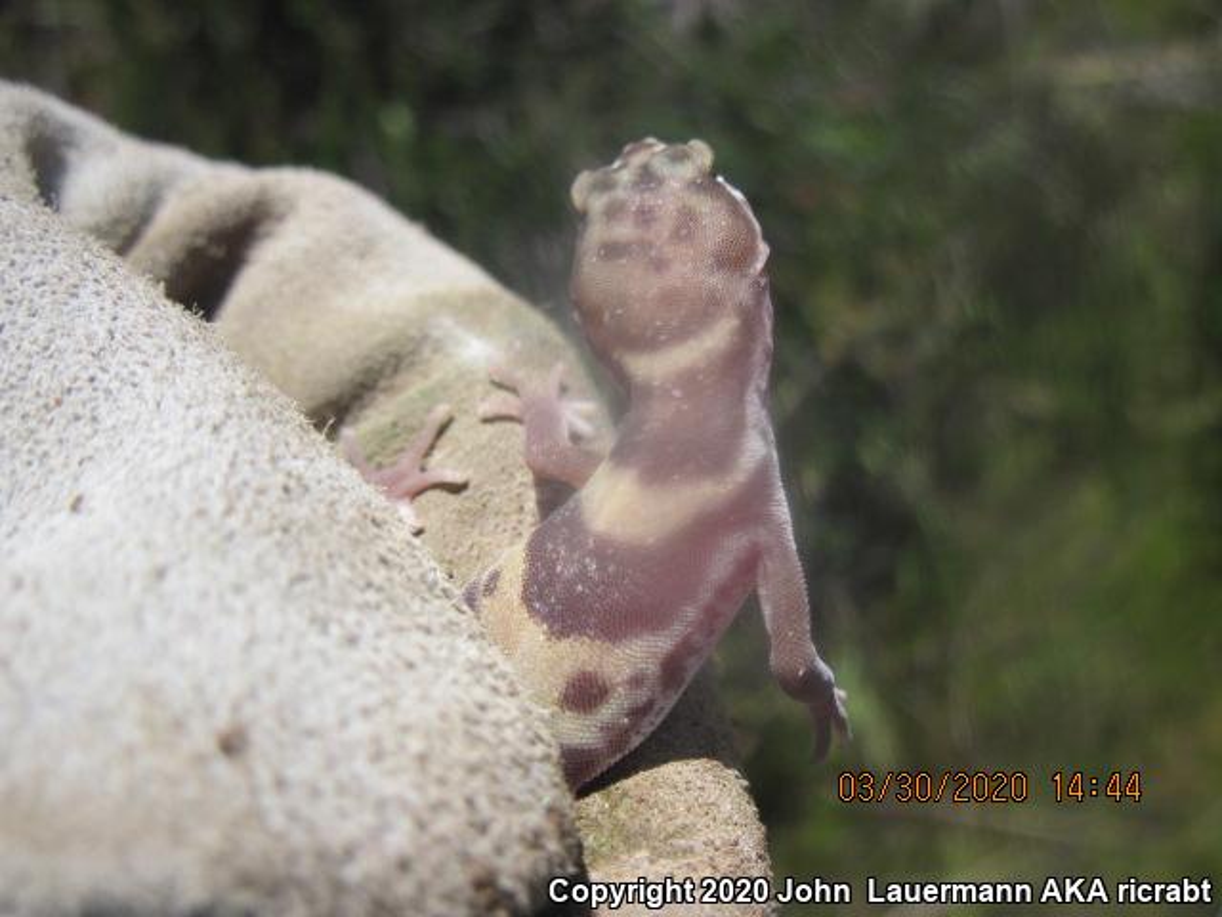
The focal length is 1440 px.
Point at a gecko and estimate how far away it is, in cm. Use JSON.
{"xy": [655, 470], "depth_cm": 10.3}
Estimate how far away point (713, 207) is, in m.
0.105
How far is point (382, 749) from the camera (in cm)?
7.6
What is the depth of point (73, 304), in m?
0.091
